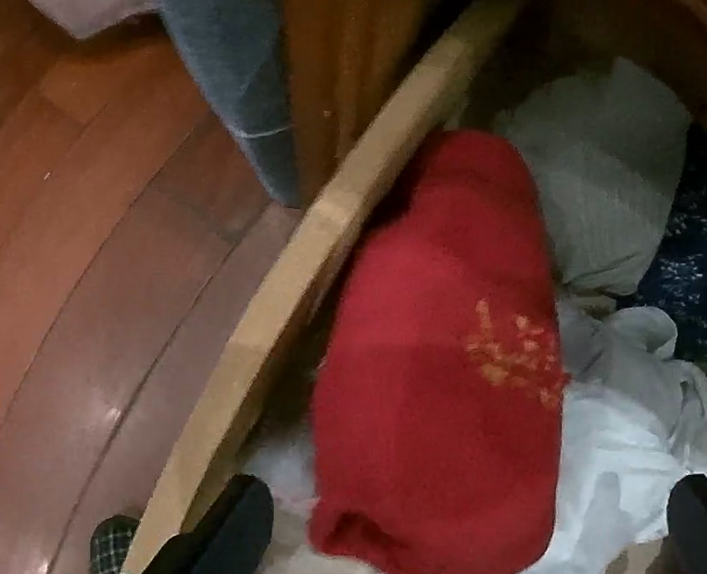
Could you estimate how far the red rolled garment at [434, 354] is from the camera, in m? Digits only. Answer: 0.110
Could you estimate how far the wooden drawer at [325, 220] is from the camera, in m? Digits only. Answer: 0.125
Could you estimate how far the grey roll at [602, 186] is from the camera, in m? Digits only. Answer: 0.156
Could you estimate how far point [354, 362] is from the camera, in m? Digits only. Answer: 0.113
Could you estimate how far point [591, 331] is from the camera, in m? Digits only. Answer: 0.156
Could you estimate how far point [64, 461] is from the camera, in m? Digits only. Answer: 0.422
